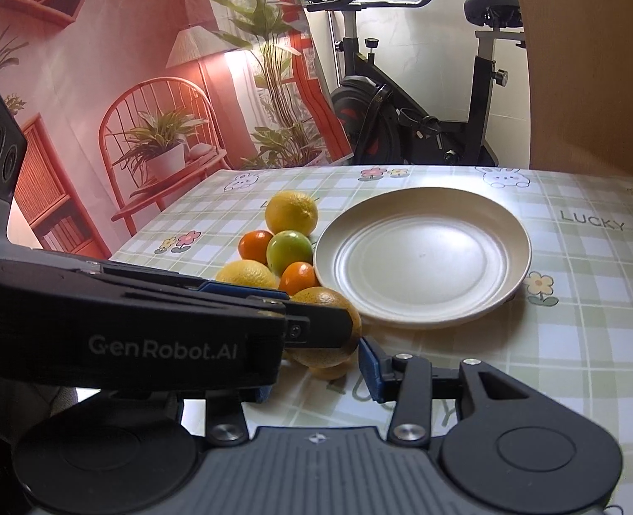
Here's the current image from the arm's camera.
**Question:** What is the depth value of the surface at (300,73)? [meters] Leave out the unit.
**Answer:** 1.099

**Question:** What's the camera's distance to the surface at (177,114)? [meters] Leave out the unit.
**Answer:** 0.851

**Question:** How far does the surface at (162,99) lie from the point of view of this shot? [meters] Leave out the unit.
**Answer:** 0.797

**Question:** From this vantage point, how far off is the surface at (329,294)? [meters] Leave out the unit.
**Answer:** 0.143

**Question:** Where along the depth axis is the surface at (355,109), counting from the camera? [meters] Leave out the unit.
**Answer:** 1.198

